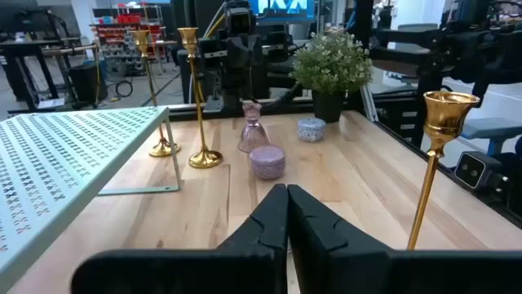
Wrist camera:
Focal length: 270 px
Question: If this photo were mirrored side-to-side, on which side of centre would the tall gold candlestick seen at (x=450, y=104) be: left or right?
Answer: left

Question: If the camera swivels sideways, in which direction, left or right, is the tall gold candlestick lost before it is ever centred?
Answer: left

